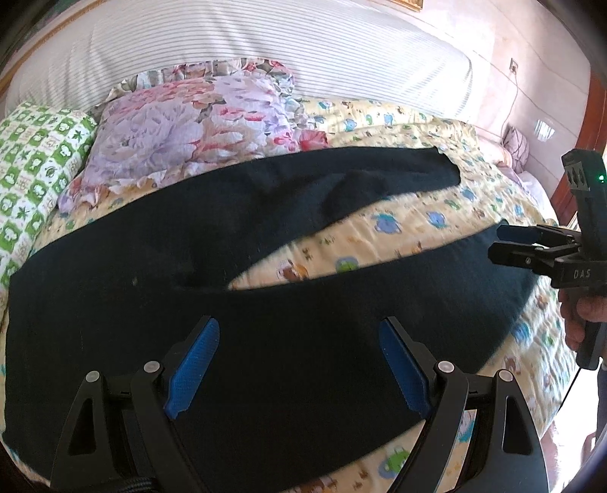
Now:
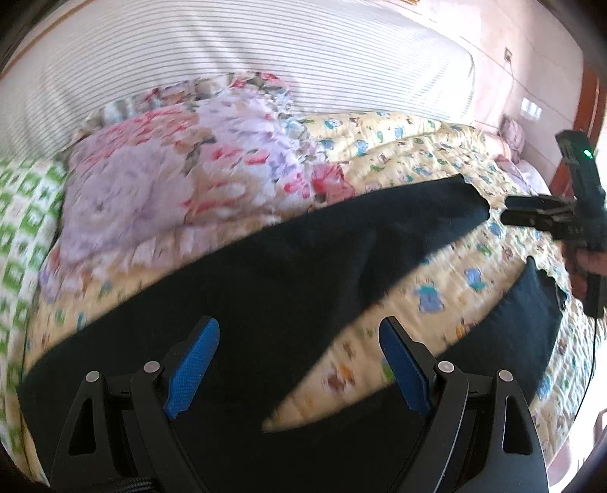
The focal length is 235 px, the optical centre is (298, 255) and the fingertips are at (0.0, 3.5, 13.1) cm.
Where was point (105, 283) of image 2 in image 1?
[118, 199]
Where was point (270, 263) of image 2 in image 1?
[251, 181]
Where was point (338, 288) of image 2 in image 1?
[303, 204]
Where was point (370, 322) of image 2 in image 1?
[329, 234]
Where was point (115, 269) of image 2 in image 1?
[129, 188]
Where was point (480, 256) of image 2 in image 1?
[446, 207]
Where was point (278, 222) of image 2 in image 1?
[263, 158]
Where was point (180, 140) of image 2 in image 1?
[197, 100]
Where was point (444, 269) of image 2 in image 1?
[406, 207]
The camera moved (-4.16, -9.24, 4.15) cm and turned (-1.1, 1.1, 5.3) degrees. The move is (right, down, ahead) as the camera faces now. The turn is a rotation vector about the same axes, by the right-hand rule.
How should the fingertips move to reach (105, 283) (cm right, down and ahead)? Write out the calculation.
Match in image 1: (118, 199)
Lens distortion: too large to triangulate
Depth by eye ~ 19.8 cm
Right of the camera ~ -21.9 cm
Down from the camera ~ 3.2 cm
Offset = (right, down, depth) - fingertips = (-21.9, 3.2, 19.8) - (0.0, 3.5, 13.1) = (-21.9, -0.3, 6.7) cm
Between the fingers? no
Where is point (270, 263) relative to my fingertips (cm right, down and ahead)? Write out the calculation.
Match in image 1: (251, 181)
Lens distortion: small
Corrected for the turn = (251, 181) rotated by (1.1, -1.1, -5.3) degrees = (239, 181)
Disparity in y = 181 - 263 = -82 px
Pixels from centre = 181 - 255 = -74 px
Depth = (focal length * move down - pixels from centre * move ahead) / disparity = (235 * (-9.24) - (-74) * 4.15) / (-82) = (-2171.4 - (-307.1)) / (-82) = -1864.3 / (-82) = 22.7 cm
Right of the camera = (x - centre x) * depth / focal length = (270 - 298) * 22.7 / 235 = -2.7 cm
Down from the camera = (y - centre y) * depth / focal length = (263 - 255) * 22.7 / 235 = 0.8 cm
Offset = (right, down, depth) - fingertips = (-2.7, 0.8, 22.7) - (0.0, 3.5, 13.1) = (-2.7, -2.7, 9.6) cm
Between the fingers? no
